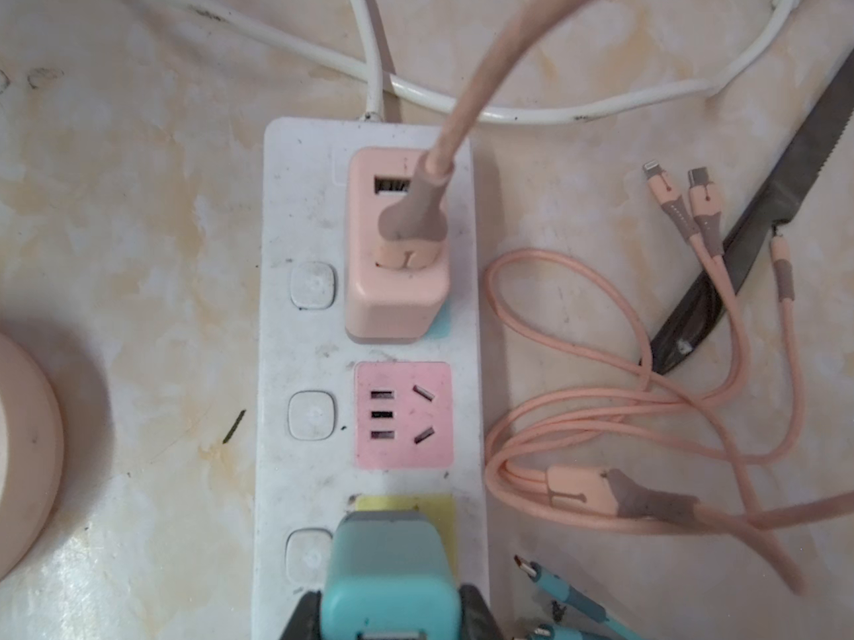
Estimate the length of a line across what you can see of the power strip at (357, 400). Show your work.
Actual span ≈ 7.6 cm
Edges: (258, 398), (481, 404)
Span in the image = √((481 − 258)² + (404 − 398)²) = 223 px
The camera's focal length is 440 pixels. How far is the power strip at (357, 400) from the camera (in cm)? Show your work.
Depth = focal length × actual span / span in the image = 440 × 7.6 / 223 = 15.0 cm
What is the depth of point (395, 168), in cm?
11.5
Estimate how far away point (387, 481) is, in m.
0.149
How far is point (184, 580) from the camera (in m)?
0.165
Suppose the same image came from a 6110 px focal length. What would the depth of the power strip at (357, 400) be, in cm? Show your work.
Depth = focal length × actual span / span in the image = 6110 × 7.6 / 223 = 208.2 cm
